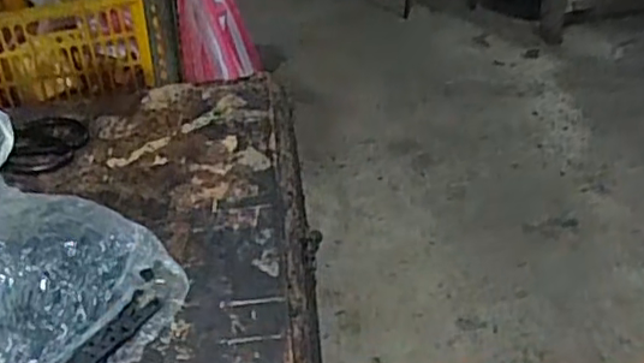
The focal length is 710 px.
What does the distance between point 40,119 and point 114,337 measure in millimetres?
408

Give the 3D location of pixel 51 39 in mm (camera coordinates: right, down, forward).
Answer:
(-405, -213, 1026)

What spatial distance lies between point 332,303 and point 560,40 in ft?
4.33

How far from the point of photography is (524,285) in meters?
1.64

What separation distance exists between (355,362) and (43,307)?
1040 mm

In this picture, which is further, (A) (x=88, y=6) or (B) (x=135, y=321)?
(A) (x=88, y=6)

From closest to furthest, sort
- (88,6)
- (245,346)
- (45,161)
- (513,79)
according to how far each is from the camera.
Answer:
(245,346) < (45,161) < (88,6) < (513,79)

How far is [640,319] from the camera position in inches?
61.01

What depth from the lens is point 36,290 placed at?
552 mm

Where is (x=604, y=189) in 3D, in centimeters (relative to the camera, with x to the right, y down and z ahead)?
(71.5, 1.9, 189.8)

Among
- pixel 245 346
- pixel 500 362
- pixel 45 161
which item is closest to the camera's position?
pixel 245 346

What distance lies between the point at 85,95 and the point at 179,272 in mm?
582

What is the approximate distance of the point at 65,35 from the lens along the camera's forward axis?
1029 millimetres

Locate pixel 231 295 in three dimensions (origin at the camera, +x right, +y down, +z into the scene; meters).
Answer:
(-0.080, 0.099, 0.619)

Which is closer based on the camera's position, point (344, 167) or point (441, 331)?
point (441, 331)

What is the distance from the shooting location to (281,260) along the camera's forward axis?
2.159 feet

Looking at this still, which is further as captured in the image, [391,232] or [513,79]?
[513,79]

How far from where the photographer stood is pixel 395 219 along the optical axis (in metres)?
1.86

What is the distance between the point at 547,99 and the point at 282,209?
170.2 cm

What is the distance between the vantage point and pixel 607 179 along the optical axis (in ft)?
6.32

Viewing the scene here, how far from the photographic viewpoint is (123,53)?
1087mm

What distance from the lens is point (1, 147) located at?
692 millimetres

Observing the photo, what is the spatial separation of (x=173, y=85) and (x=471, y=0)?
204.9cm
